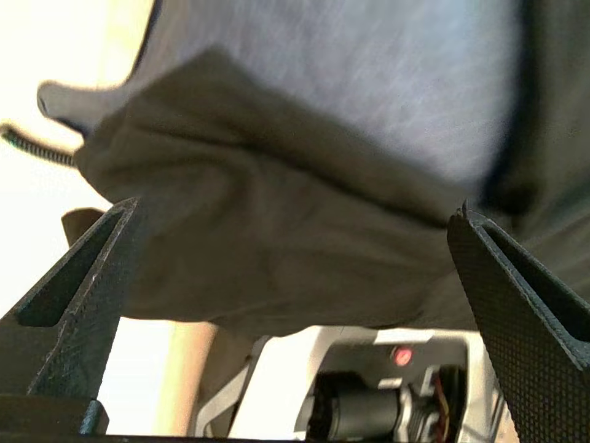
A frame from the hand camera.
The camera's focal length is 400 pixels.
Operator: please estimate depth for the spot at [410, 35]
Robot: ~14.6 centimeters.
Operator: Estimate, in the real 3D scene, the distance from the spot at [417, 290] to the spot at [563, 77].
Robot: ~9.9 centimeters.
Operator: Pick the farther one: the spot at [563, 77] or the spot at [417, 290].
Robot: The spot at [417, 290].
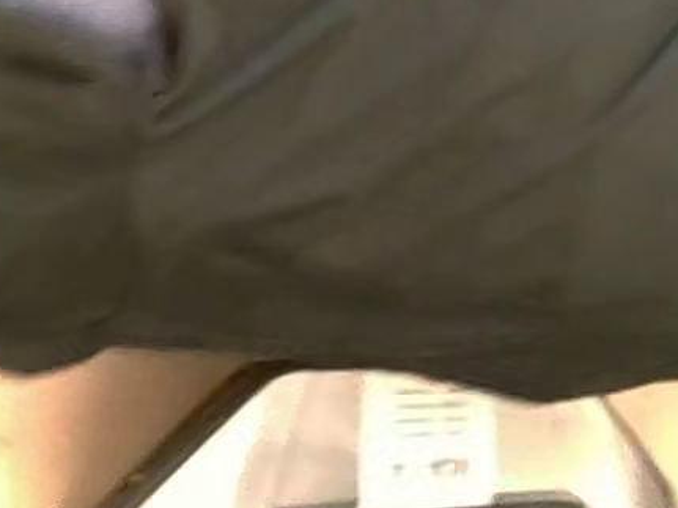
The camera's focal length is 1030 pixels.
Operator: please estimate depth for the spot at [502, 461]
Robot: ~76.8 centimeters.
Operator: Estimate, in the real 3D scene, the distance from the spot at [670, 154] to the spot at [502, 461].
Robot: ~40.6 centimeters.
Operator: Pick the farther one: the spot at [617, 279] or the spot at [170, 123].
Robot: The spot at [617, 279].
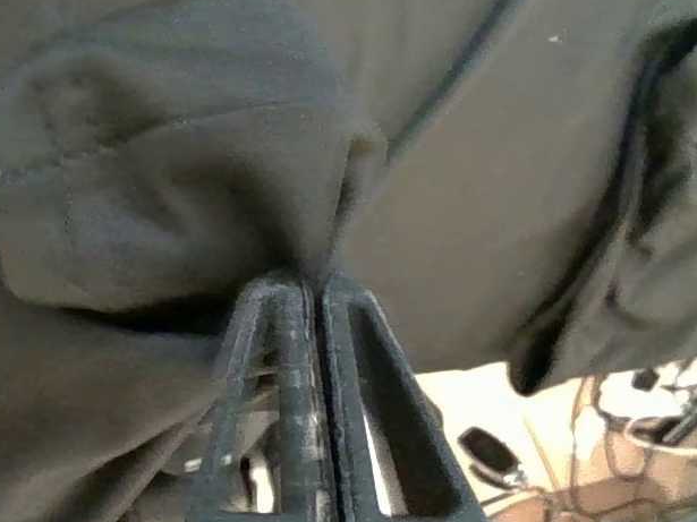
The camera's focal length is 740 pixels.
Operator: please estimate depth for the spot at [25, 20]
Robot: ~17.6 centimeters.
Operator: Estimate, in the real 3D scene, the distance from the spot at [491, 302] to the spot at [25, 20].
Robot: ~21.7 centimeters.
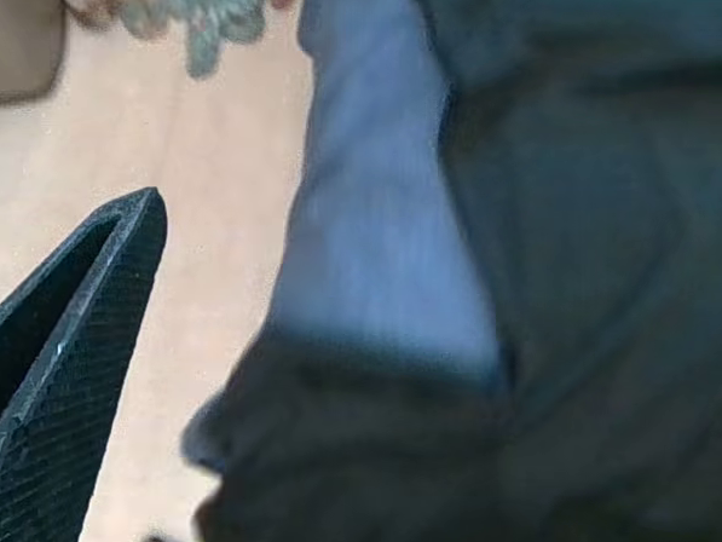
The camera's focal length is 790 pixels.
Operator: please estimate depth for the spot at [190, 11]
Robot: ~128.2 centimeters.
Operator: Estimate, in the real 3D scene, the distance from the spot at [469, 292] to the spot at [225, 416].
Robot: ~13.9 centimeters.
